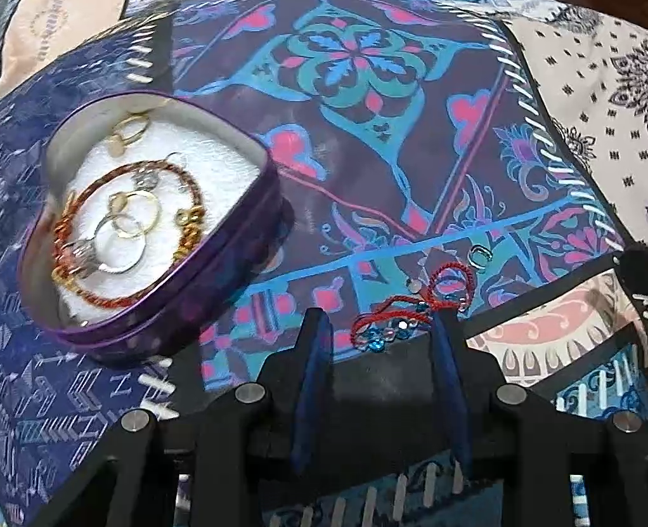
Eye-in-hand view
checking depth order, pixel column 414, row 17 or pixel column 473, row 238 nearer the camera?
pixel column 473, row 238

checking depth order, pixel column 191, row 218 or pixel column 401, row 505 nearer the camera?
pixel column 401, row 505

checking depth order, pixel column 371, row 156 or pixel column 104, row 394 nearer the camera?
pixel column 104, row 394

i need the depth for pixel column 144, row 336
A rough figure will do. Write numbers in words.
one hundred eighteen millimetres

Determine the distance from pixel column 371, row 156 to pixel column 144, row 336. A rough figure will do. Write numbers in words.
one hundred sixteen millimetres

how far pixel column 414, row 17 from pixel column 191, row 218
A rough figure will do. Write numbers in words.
one hundred eighty-three millimetres

